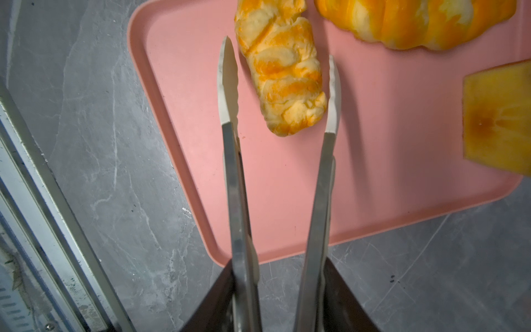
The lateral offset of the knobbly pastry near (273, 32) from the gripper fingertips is 0.1 centimeters to the left.
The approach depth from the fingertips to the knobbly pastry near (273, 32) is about 10.4 centimeters.
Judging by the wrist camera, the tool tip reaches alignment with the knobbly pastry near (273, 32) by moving up.
